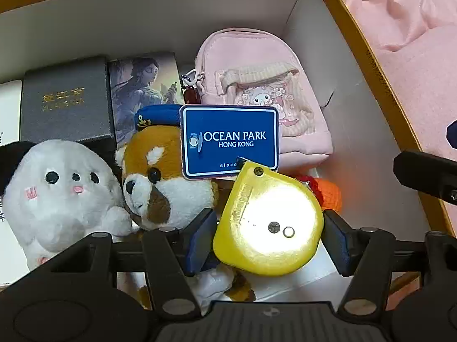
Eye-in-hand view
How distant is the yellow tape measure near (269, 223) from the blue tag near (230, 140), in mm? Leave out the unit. 52
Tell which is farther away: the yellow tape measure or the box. box
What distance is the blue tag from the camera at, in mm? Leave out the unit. 167
